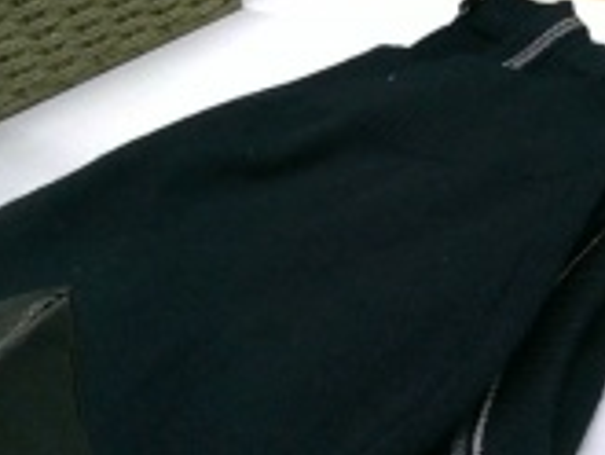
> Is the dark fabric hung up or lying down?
It is lying down, spread over a white surface.
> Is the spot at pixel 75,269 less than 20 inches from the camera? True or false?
True
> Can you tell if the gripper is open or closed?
No, the view doesn't show the gripper clearly enough to tell whether it is open or closed.
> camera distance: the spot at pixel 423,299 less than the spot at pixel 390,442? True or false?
False
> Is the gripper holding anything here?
It isn't clear from this view, as nothing can plainly be seen held in a gripper.
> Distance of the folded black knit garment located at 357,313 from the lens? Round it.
Around 9 inches
